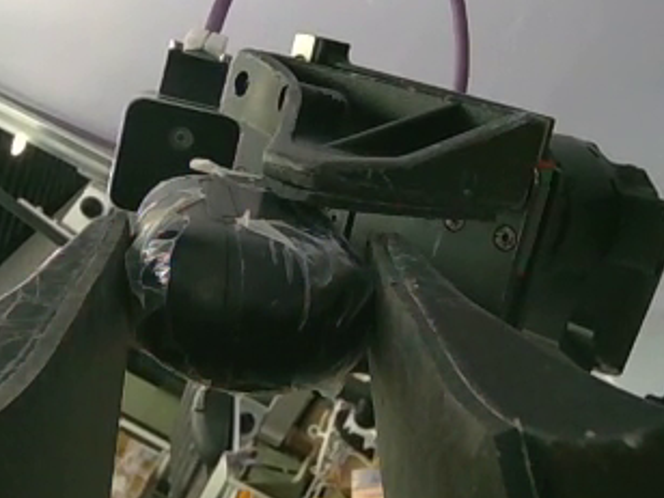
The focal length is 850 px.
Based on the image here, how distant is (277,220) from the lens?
0.14m

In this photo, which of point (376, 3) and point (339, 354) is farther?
point (376, 3)

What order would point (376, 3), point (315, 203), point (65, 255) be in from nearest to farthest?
point (65, 255)
point (315, 203)
point (376, 3)

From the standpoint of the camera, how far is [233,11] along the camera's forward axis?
0.76m

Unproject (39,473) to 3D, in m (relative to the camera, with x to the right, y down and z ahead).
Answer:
(-0.029, 0.022, 0.086)

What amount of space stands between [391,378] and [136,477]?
14.005ft

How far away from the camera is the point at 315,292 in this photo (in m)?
0.13

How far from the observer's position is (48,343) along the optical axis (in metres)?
0.09

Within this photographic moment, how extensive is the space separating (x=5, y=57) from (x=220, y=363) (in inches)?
32.11

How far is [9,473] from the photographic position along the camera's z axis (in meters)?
0.08

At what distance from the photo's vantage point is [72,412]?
100mm

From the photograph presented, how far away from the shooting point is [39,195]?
438.6 cm

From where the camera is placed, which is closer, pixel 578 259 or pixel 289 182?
pixel 289 182

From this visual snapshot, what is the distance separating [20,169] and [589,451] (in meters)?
4.52

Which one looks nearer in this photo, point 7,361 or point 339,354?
point 7,361

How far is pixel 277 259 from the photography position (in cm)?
13.0

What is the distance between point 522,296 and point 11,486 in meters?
0.19

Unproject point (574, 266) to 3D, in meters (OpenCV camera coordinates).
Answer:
(0.084, 0.005, 0.304)

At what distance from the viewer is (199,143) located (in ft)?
0.95

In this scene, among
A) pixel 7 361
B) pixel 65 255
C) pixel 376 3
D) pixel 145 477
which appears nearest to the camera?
pixel 7 361

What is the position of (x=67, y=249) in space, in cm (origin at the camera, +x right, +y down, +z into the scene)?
(-4.0, 0.0, 12.5)

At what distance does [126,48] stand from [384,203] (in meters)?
0.70
